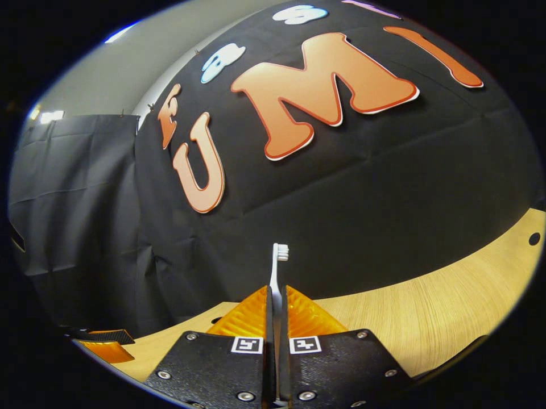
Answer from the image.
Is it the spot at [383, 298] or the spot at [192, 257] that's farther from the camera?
The spot at [192, 257].

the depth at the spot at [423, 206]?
9.0 inches.

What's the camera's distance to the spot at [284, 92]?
12.7 inches.

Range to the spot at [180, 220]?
24.7 inches.

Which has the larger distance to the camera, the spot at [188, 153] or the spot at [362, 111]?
The spot at [188, 153].

